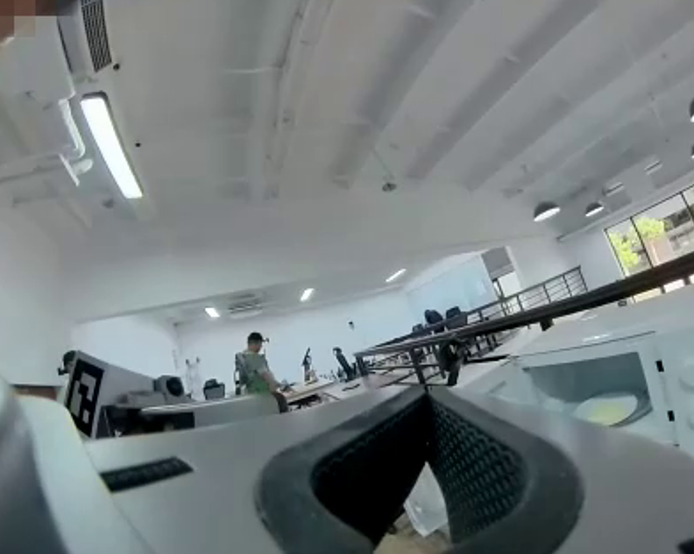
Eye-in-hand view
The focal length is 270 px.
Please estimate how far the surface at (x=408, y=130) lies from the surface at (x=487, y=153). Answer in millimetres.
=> In the real scene, the surface at (x=408, y=130) and the surface at (x=487, y=153) are separated by 1901 millimetres, point to point.
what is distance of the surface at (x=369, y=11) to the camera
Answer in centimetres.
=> The surface at (x=369, y=11) is at a depth of 183.9 centimetres.
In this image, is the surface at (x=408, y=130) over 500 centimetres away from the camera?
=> no
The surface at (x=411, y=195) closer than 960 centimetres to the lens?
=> yes
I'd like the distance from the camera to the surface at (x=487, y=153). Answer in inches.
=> The surface at (x=487, y=153) is at a depth of 169.3 inches.
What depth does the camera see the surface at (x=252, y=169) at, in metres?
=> From the lens, the surface at (x=252, y=169) is about 3.455 metres away.
